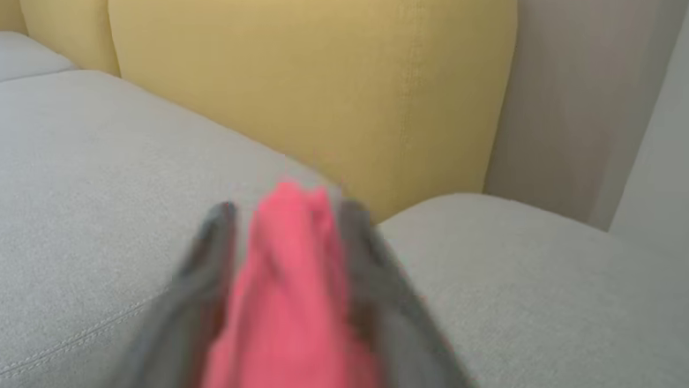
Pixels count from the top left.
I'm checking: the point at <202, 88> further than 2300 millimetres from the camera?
Nope.
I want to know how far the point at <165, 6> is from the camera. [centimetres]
About 97 centimetres.
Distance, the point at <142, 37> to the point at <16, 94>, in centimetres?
About 35 centimetres.
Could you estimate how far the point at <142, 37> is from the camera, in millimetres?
About 1110 millimetres.
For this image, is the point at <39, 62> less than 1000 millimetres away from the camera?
Nope.
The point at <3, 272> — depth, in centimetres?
About 42 centimetres.
